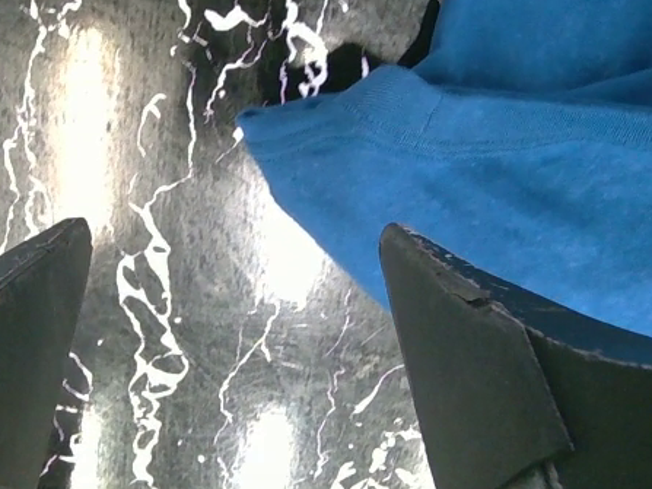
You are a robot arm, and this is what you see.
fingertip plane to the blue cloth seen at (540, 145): 6.3 cm
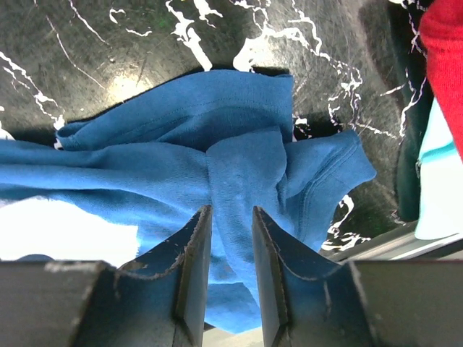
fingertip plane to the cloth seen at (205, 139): 5.9 cm
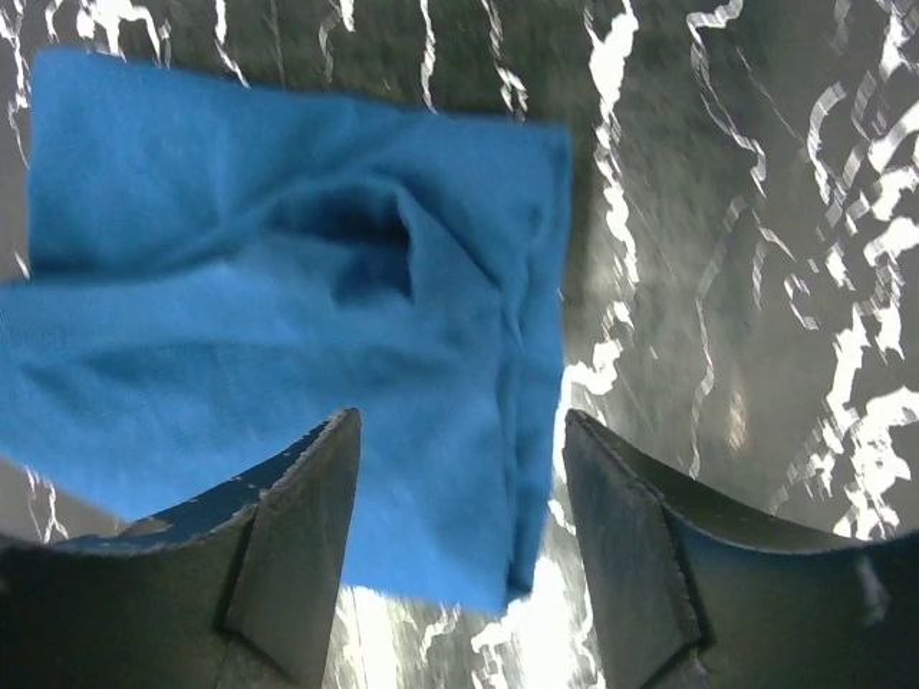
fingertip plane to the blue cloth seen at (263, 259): 7.0 cm
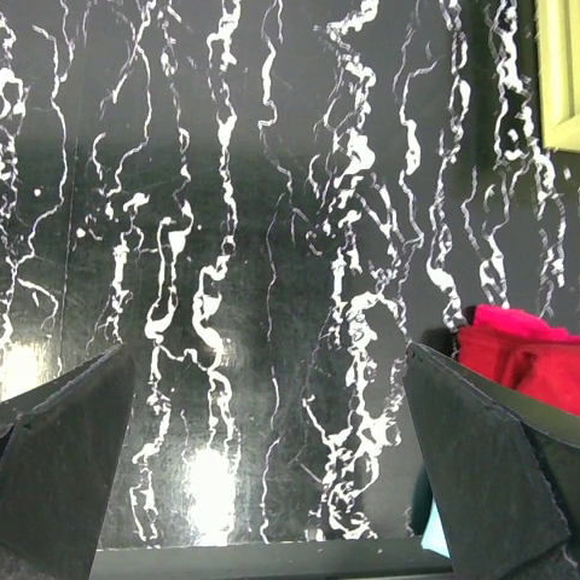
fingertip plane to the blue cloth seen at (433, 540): 1.7 cm
